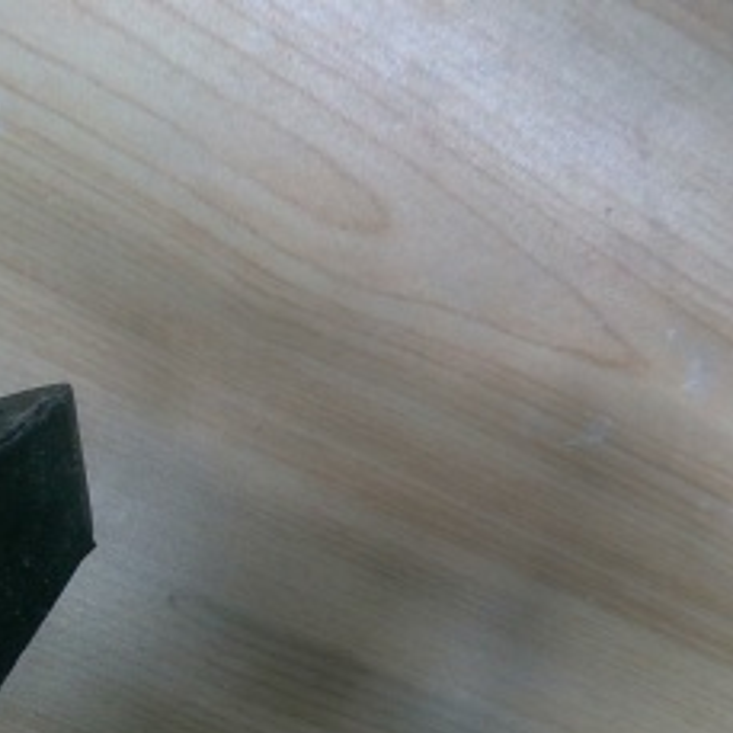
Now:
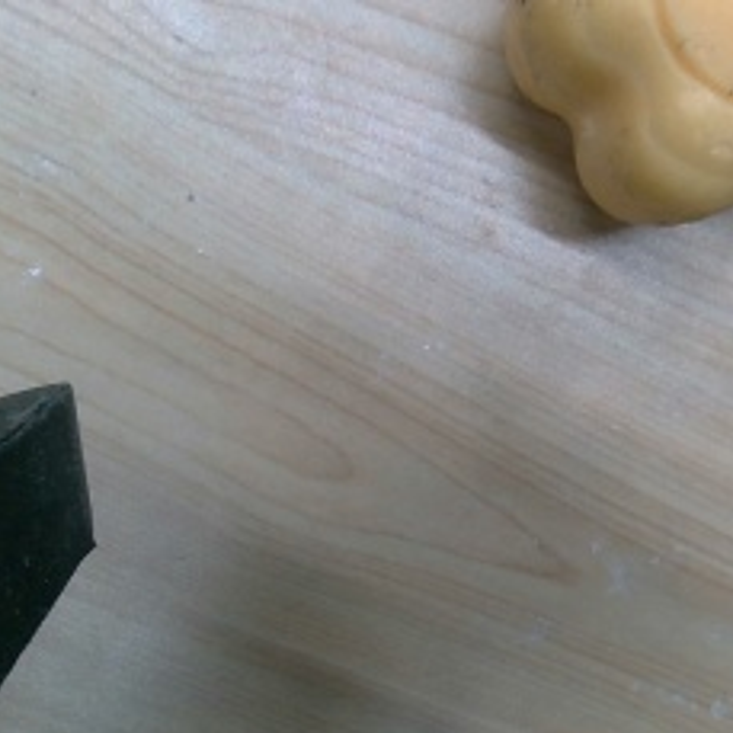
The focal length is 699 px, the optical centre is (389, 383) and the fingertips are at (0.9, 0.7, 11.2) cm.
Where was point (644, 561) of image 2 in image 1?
[725, 355]
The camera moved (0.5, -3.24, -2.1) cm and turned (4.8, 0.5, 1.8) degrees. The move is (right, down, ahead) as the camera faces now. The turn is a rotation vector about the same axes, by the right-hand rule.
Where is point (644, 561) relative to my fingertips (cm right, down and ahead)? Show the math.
In image 1: (725, 355)
Lens distortion: small
Without the rotation = (725, 355) rotated by (-4.8, -0.5, -1.8) degrees = (717, 403)
Disparity in y = 403 - 561 = -158 px
Pixels from centre = 403 - 383 = 20 px
Depth = (focal length · move down - pixels from centre · move ahead) / disparity = (699 · (-3.24) - 20 · (-2.1)) / (-158) = (-2264.76 - (-42)) / (-158) = -2222.76 / (-158) = 14.1 cm
Right of the camera = (x - centre x) · depth / focal length = (644 - 389) · 14.1 / 699 = 5.1 cm
Down from the camera = (y - centre y) · depth / focal length = (561 - 383) · 14.1 / 699 = 3.6 cm
Offset = (right, down, depth) - fingertips = (5.1, 3.6, 14.1) - (0.9, 0.7, 11.2) = (4.2, 2.9, 2.9) cm
Is that point where the fingertips would close? no
